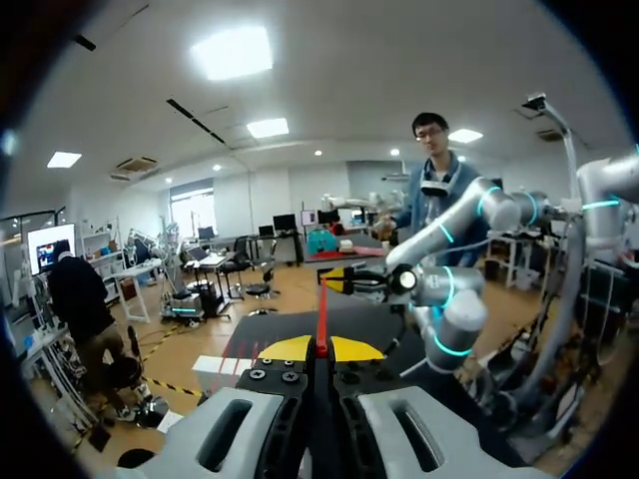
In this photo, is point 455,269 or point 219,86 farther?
point 219,86

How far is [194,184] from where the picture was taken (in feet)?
16.324

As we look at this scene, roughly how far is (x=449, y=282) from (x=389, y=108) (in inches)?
115.74

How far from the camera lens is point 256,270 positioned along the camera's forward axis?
15.096 feet

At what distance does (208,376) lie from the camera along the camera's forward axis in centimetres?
38.4

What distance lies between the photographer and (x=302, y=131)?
3200 millimetres

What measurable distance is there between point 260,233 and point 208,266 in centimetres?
260.3

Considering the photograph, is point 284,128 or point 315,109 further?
point 284,128

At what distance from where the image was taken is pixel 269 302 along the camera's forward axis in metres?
2.922

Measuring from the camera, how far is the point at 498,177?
4.256 m

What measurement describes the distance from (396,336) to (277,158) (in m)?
4.519

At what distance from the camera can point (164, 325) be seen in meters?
2.069

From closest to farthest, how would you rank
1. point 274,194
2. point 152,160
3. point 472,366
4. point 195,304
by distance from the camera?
1. point 472,366
2. point 195,304
3. point 152,160
4. point 274,194

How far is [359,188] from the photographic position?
5.143m

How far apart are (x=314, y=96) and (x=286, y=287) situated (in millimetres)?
2935

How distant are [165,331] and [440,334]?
2.866 meters

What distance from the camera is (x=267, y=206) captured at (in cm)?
516.8

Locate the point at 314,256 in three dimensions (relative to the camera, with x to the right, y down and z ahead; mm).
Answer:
(-98, 96, 2009)

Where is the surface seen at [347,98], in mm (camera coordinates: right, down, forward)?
(296, -1868, 2170)

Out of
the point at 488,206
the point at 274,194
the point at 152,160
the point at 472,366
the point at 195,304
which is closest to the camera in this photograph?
the point at 488,206

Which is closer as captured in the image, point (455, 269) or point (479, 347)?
point (455, 269)

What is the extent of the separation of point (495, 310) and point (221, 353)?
3095 mm

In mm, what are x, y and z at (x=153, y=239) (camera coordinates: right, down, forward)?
(-2195, -101, 2062)
